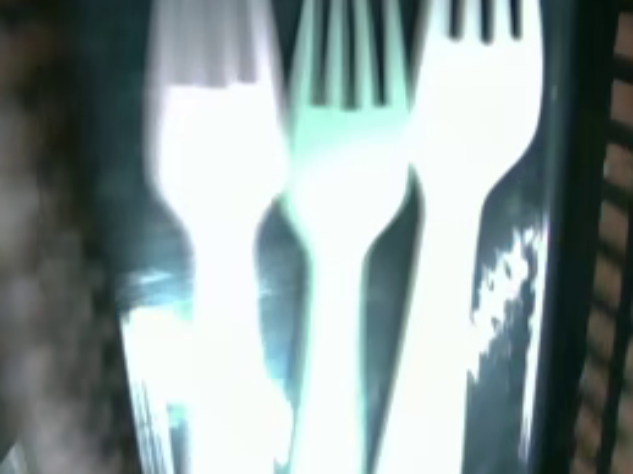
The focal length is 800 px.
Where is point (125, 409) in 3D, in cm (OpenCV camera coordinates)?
(-4.8, 4.4, 19.5)

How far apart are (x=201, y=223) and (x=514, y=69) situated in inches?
2.91

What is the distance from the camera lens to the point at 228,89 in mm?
165

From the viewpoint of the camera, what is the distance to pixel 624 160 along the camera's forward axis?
6.49 inches

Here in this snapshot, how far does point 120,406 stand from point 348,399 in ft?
0.19

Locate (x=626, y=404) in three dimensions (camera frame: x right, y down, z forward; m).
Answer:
(0.063, 0.035, 0.173)

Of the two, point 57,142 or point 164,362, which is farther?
point 164,362

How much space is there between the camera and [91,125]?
17.0 cm

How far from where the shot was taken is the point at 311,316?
0.629 ft

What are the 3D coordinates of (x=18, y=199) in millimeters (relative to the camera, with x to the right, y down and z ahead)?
(-68, -9, 174)

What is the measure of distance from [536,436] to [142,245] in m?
0.11

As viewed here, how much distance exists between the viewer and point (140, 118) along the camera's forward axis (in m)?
0.17

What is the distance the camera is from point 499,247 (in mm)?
191

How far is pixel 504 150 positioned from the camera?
0.18 meters

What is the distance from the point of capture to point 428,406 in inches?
8.05

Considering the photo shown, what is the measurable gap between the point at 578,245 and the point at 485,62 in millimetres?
46

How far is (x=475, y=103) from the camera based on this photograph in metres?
0.18

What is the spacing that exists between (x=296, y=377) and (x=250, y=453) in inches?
0.97

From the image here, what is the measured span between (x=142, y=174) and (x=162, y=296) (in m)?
0.03

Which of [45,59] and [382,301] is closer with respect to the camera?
[45,59]

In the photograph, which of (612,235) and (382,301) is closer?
(612,235)
